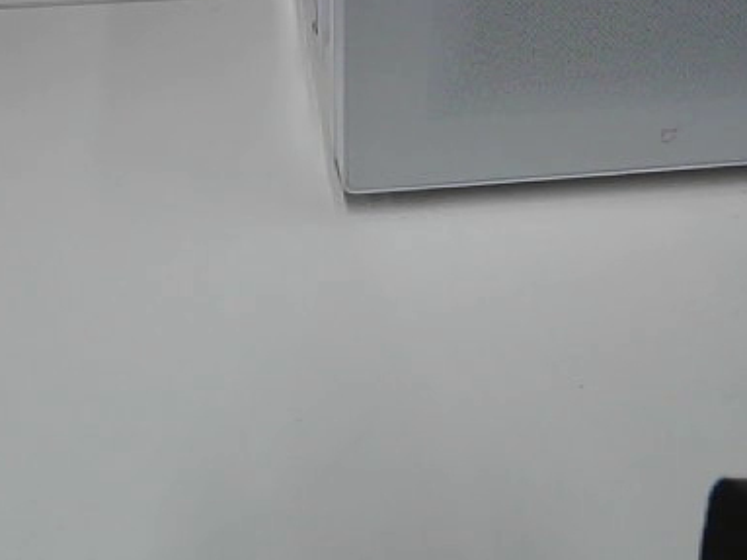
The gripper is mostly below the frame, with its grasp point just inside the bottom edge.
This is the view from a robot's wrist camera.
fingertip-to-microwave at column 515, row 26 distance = 38.7 centimetres
